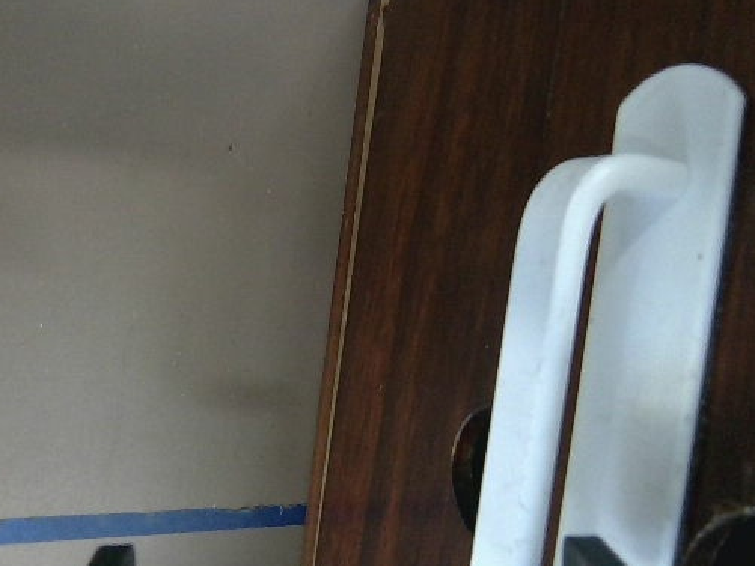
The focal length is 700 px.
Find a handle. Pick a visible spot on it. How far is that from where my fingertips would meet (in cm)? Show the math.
Where the fingertips would meet: at (345, 556), depth ≈ 16.0 cm
Handle: at (659, 187), depth ≈ 14.1 cm
Forward = object depth - fingertip depth = 14.1 - 16.0 = -1.9 cm
Right of the fingertips ≈ 6.3 cm
Down from the fingertips ≈ -8.2 cm
Straight-line distance = √(forward² + right² + down²) = √((-1.9)² + 6.3² + (-8.2)²) = 10.5 cm
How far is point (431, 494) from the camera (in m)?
0.225
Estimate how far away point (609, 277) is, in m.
0.157
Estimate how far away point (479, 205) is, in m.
0.214
